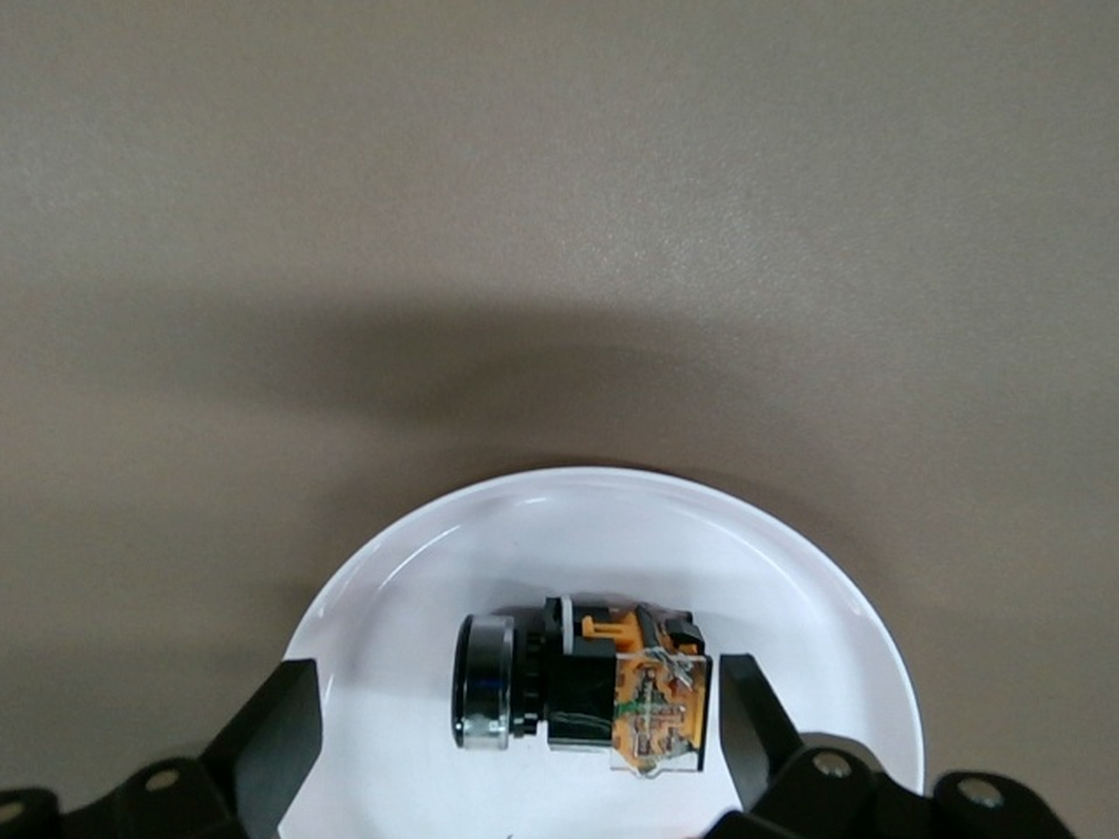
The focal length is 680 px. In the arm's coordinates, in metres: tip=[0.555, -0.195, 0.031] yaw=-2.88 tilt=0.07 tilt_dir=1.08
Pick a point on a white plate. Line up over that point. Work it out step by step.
White plate: at (514, 540)
Where the gripper would land: (527, 622)
Gap right in the image ≈ -0.004 m
Gap up in the image ≈ 0.021 m
Image right, in the arm's axes = (cos(yaw), sin(yaw)) = (cos(-2.88), sin(-2.88)) = (-0.966, -0.259)
Image up, in the arm's axes = (-sin(yaw), cos(yaw)) = (0.259, -0.966)
Move = gap right * image right + gap up * image up = -0.004 * (-0.966, -0.259) + 0.021 * (0.259, -0.966) = (0.009, -0.019) m
New position = tip + move = (0.555, -0.195) + (0.009, -0.019) = (0.564, -0.214) m
Distance to move = sqrt(0.009^2 + (-0.019)^2) = 0.021 m
Lined up before the move (within 0.02 m)? 0.021 >= 0.02, so no
